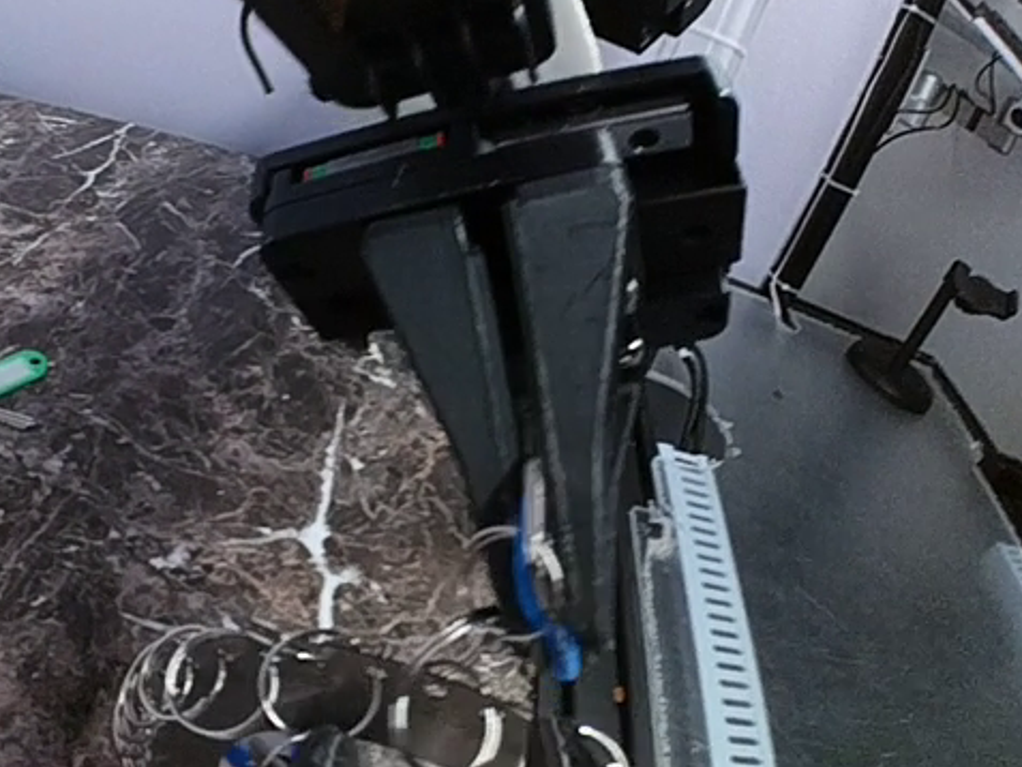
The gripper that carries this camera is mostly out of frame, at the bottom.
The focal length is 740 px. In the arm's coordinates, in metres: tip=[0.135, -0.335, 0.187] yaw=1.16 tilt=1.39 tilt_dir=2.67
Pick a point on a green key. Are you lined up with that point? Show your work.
Green key: at (24, 369)
Going straight down, the gripper lands: below the picture
Offset right in the picture ≈ -0.184 m
Offset up in the picture ≈ 0.249 m
Picture right, in the arm's axes = (cos(yaw), sin(yaw)) = (cos(1.16), sin(1.16)) = (0.399, 0.917)
Picture up, in the arm's axes = (-sin(yaw), cos(yaw)) = (-0.917, 0.399)
Move = offset right · picture right + offset up · picture up = -0.184 · (0.399, 0.917) + 0.249 · (-0.917, 0.399) = (-0.302, -0.069) m
New position = tip + move = (0.135, -0.335) + (-0.302, -0.069) = (-0.167, -0.404) m
Distance to move = √((-0.302)² + (-0.069)²) = 0.310 m
Lined up (within 0.02 m)? 0.310 ≥ 0.02, so no
